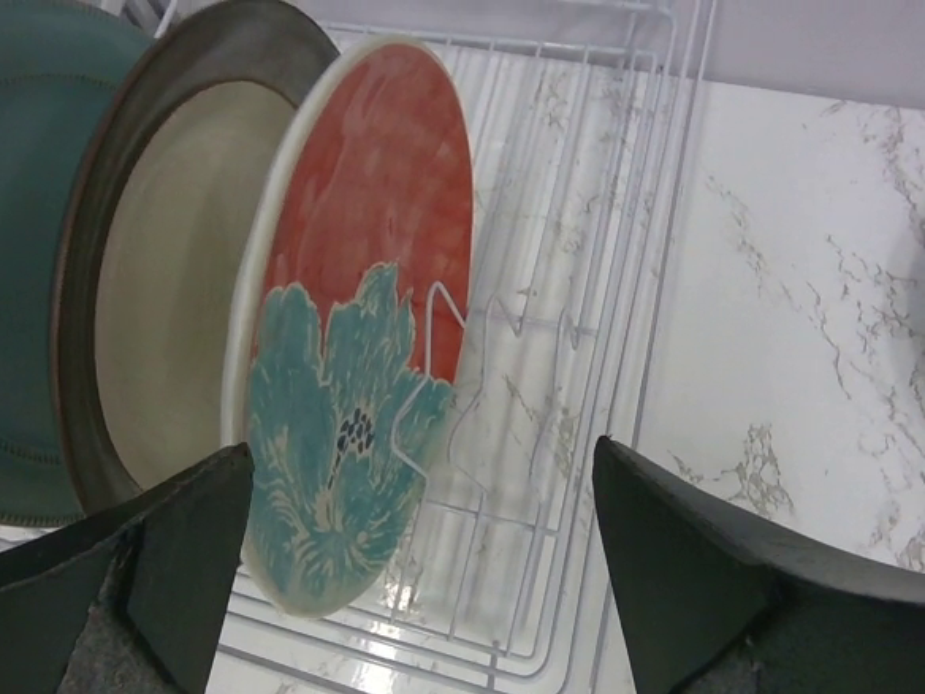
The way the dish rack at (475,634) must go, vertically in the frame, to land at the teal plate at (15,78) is up.
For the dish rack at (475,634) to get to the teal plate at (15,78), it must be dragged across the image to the left.
